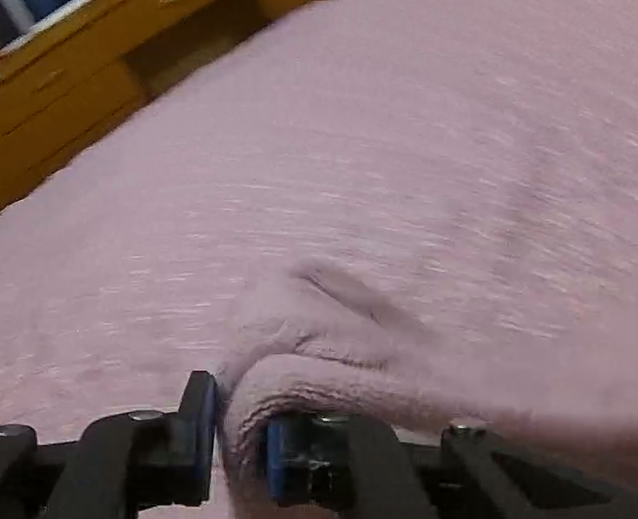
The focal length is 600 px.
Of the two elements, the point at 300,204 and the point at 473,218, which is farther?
the point at 300,204

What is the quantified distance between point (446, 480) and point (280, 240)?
0.327 metres

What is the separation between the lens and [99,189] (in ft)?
2.906

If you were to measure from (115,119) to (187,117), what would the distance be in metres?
1.367

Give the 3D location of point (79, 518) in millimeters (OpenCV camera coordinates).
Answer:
(-27, 31, 63)

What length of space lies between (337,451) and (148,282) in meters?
0.397

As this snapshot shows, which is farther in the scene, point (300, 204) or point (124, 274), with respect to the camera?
point (124, 274)

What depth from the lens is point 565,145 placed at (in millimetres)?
317

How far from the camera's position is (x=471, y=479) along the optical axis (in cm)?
7.8

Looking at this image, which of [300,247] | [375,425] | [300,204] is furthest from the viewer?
[300,204]

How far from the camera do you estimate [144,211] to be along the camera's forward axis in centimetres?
63.7

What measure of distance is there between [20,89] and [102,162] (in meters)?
1.264

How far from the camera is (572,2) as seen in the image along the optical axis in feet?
1.672

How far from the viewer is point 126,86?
2200 millimetres

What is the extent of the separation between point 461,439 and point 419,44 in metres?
0.616

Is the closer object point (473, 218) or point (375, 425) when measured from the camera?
point (375, 425)

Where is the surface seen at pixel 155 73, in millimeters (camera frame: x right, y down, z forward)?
(-651, -754, 2337)

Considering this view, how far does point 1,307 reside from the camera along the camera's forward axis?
25.04 inches

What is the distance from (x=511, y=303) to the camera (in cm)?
24.4

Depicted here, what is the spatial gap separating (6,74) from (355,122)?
6.722 feet

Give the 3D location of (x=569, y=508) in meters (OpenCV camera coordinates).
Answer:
(0.031, 0.030, 0.066)

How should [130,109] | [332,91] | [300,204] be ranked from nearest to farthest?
1. [300,204]
2. [332,91]
3. [130,109]

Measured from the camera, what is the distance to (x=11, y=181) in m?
2.119
